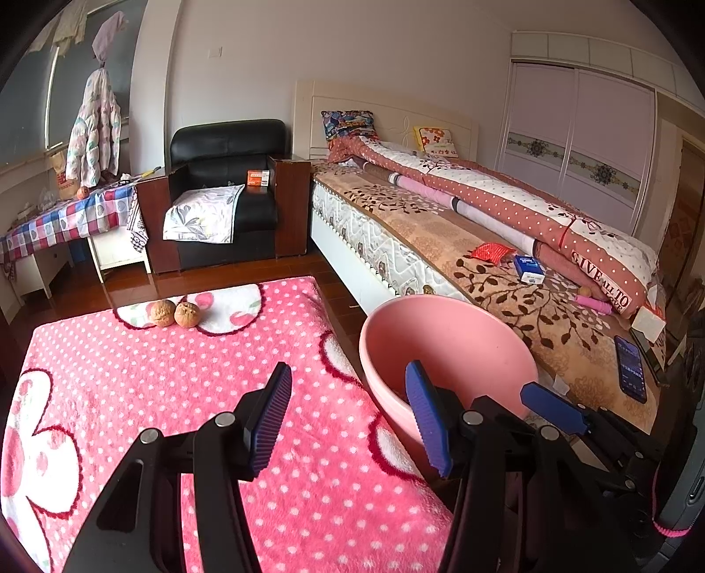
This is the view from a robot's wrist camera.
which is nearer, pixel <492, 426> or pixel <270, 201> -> pixel <492, 426>
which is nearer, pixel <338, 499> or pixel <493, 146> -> pixel <338, 499>
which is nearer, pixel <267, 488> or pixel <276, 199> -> pixel <267, 488>
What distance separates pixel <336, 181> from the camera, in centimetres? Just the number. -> 115.4
